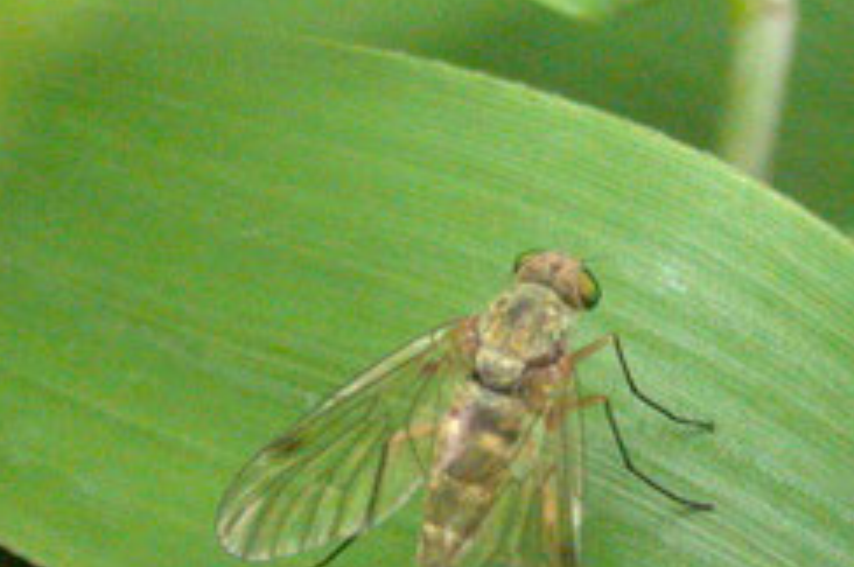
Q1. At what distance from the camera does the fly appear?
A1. 8.0 centimetres

